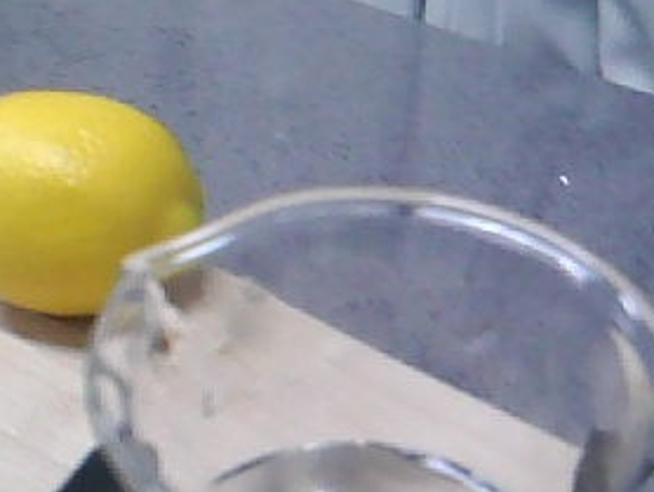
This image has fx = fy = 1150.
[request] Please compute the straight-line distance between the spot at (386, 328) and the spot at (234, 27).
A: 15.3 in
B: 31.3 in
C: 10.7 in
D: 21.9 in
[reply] D
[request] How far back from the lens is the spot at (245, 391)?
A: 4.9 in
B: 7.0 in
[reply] A
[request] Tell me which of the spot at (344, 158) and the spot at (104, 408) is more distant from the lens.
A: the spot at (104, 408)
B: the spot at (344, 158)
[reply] B
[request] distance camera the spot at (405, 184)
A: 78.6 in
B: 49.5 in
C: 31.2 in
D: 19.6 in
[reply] D
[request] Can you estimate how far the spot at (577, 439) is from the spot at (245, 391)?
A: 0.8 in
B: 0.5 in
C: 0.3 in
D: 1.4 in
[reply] D
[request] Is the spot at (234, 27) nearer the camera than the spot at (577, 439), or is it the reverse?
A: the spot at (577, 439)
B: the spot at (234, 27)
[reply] A
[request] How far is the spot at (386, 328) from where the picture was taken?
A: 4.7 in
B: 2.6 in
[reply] A
